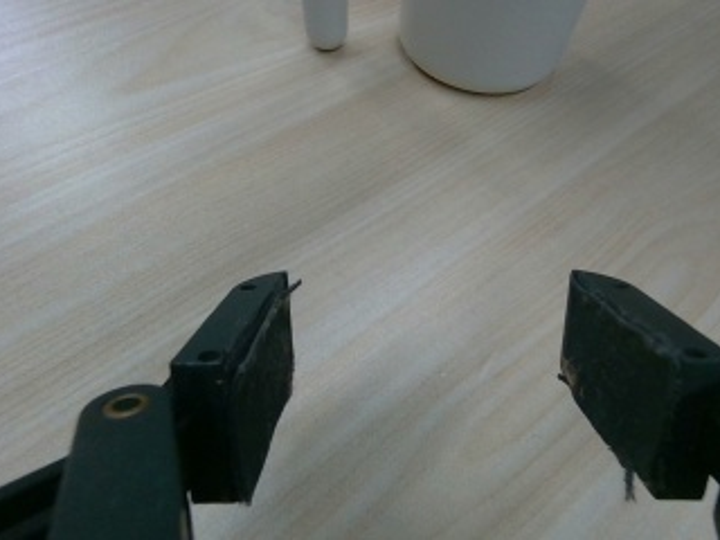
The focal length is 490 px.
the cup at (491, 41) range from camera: 17.5 cm
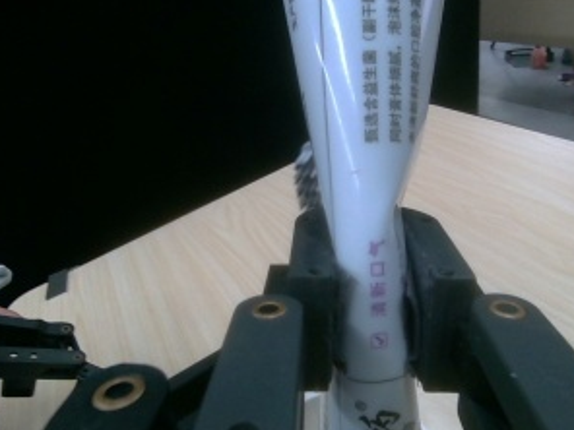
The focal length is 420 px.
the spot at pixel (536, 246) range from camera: 33.1 cm
